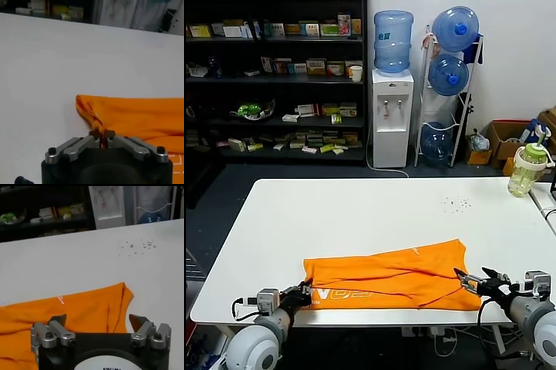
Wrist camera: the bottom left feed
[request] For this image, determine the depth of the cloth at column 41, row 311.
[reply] About 39.1 centimetres
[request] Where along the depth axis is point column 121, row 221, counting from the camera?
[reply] About 159.2 centimetres
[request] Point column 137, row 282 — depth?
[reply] About 40.4 centimetres
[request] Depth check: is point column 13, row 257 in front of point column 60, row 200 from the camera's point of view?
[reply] Yes
